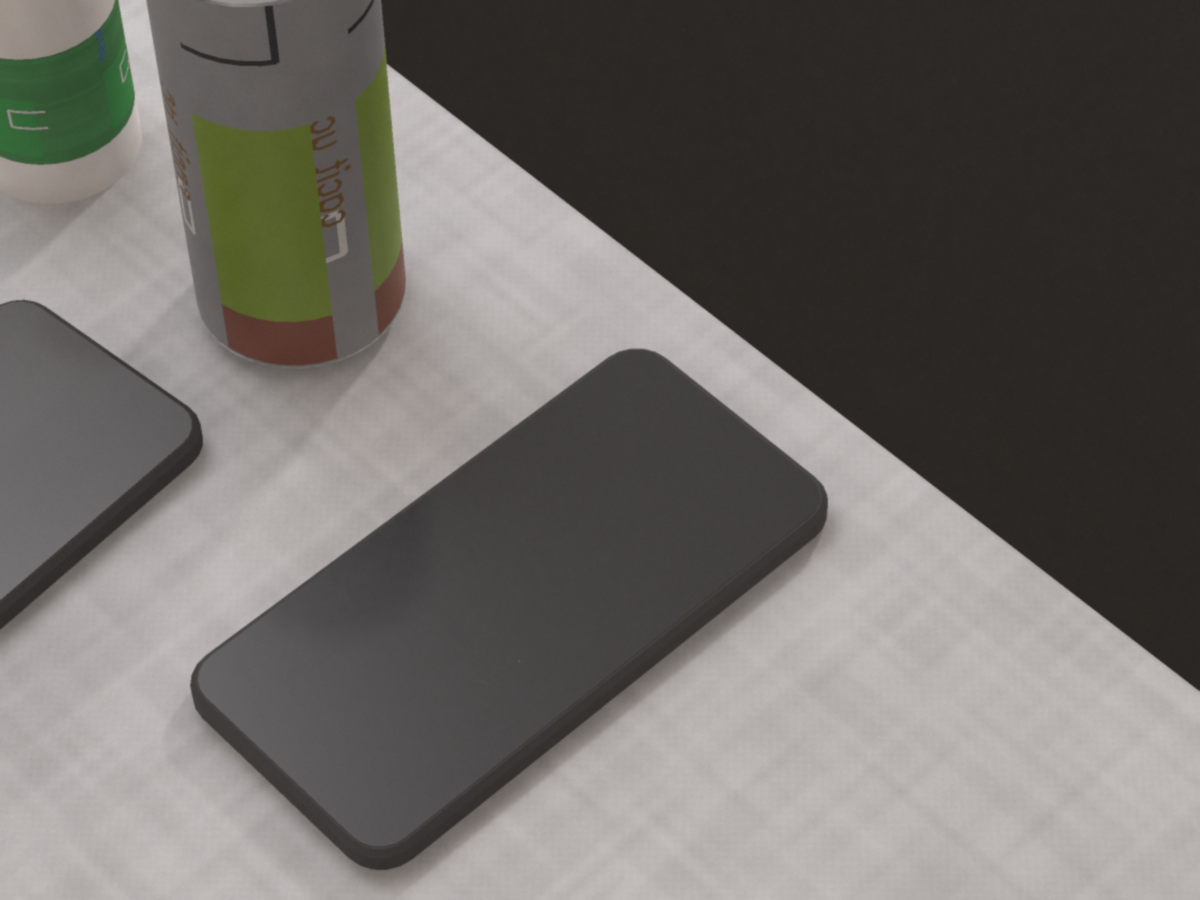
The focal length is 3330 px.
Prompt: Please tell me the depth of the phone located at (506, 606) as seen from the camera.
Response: 776 mm

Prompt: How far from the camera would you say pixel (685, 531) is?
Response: 788 mm

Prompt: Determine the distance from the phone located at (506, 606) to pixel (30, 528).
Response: 116 mm

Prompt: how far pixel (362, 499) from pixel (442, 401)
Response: 35 mm

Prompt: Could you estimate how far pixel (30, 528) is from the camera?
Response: 791 mm

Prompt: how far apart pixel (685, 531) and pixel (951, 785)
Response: 89 mm

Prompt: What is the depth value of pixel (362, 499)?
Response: 806 mm

